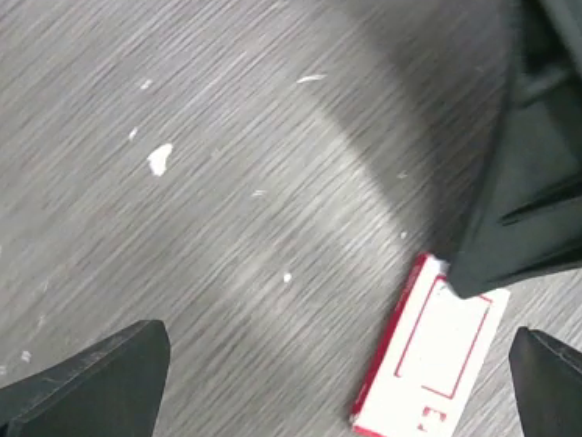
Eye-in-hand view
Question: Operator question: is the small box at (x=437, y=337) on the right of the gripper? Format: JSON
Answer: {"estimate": true}

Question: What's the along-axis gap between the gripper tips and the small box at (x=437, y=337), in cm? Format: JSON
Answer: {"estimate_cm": 4.8}

